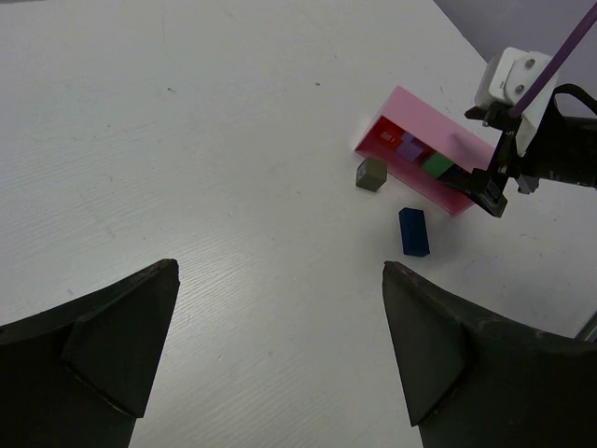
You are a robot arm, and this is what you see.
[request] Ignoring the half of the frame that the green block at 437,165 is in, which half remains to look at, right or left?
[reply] left
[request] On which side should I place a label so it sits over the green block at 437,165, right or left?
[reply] right
